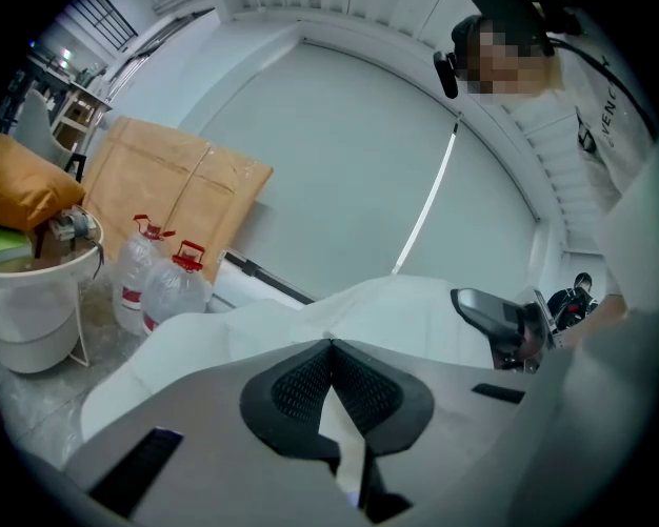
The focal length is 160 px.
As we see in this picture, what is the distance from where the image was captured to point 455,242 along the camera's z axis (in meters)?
1.129

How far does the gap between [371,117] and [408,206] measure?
0.810 m

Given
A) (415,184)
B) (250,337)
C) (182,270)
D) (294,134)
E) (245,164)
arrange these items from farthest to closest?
(415,184), (294,134), (245,164), (182,270), (250,337)

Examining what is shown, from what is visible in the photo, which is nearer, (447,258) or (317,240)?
(317,240)

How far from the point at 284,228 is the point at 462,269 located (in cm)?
149.1

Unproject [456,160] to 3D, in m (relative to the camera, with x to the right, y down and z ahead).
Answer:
(1.176, -0.958, 1.084)

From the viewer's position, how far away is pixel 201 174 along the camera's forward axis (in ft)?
2.258

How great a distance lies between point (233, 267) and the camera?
101.0 cm

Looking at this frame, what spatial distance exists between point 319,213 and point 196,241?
0.749 meters

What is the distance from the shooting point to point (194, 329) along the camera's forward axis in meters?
0.301

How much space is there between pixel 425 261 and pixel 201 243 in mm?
1473

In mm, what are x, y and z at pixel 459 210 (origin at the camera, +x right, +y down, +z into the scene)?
(1126, -456, 1115)

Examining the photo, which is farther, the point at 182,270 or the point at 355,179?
the point at 355,179

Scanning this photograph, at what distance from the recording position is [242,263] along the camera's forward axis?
1056mm

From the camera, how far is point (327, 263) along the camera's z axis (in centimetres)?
104.4

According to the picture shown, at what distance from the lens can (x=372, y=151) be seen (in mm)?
1017

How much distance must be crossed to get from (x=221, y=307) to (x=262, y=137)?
119.5 centimetres

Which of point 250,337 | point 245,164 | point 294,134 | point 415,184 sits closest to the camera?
point 250,337

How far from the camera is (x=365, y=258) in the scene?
1066 millimetres

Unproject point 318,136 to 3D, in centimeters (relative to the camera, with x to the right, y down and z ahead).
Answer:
(-8.1, -93.1, 97.6)

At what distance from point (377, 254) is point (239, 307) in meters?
0.895

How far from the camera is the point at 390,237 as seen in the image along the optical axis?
107.2 centimetres

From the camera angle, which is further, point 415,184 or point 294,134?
point 415,184
